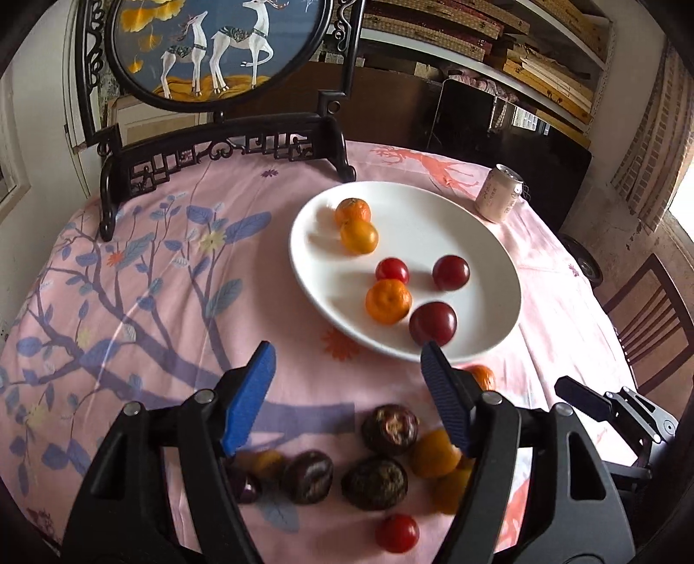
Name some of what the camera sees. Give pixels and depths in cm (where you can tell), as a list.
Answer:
- wooden chair (651,313)
- red tomato (397,532)
- white plate (434,217): 34.1 cm
- pale drink can (499,193): 36.2 cm

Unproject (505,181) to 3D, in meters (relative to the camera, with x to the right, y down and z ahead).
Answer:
(0.248, -0.148, 0.347)

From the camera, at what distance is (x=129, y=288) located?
0.687ft

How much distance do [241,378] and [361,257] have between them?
0.210m

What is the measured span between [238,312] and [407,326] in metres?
0.146

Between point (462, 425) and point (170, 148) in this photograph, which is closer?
point (462, 425)

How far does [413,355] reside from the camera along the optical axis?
0.179m

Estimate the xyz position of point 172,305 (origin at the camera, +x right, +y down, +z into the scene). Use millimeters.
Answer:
(-162, 27, 209)

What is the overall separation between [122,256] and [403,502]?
0.371m

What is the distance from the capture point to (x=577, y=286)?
0.315 meters

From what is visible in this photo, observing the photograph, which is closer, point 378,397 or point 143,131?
point 378,397

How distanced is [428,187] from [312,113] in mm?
232

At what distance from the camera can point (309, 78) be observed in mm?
814

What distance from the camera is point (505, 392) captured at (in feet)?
0.654

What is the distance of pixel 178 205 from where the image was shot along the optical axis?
294mm

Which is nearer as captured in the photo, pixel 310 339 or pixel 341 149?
pixel 310 339

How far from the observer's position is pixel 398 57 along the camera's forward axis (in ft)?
2.830

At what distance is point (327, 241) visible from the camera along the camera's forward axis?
11.12 inches
